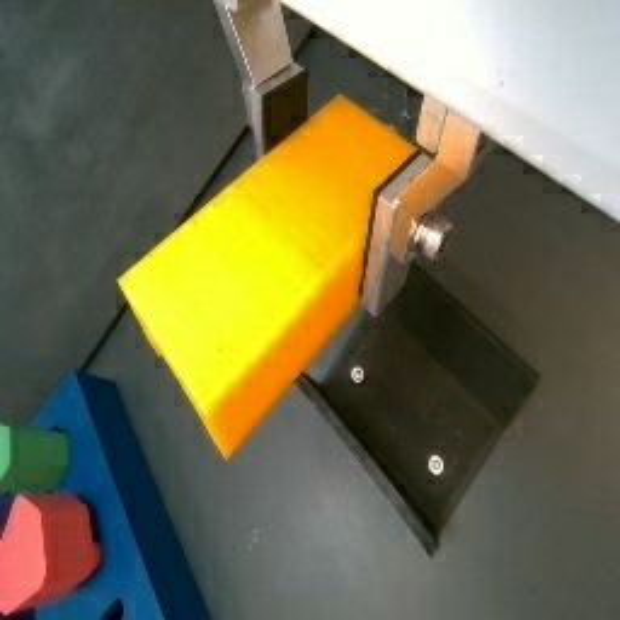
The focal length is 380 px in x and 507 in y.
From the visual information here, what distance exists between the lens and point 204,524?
328 mm

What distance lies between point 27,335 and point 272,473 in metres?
0.28

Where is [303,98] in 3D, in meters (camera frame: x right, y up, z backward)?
(0.000, 0.065, -0.152)

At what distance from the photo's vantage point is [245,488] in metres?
0.32

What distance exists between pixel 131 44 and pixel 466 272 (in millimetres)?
344

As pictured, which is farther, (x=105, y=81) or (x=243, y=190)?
(x=105, y=81)

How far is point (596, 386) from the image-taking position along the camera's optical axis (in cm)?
25.7

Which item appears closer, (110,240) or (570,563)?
(570,563)

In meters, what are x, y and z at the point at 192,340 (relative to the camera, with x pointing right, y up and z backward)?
(-0.032, -0.006, -0.112)

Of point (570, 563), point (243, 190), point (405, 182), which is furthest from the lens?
point (570, 563)

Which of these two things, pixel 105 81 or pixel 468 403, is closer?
pixel 468 403

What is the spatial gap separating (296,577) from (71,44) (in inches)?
15.86

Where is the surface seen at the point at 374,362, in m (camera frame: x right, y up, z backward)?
(0.057, -0.030, -0.305)

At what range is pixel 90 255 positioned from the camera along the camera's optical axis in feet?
1.27

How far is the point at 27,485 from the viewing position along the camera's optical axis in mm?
304

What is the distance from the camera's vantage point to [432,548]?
0.667 ft

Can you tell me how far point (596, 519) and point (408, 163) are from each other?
24.0 cm

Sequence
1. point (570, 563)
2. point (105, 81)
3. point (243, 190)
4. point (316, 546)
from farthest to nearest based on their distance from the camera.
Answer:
point (105, 81) → point (316, 546) → point (570, 563) → point (243, 190)

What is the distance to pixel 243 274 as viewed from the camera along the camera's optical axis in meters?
0.12

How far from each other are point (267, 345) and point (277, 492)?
22.7cm

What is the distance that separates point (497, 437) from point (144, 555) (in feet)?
0.89

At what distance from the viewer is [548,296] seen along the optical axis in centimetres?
28.0

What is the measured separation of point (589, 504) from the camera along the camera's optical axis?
24.4cm
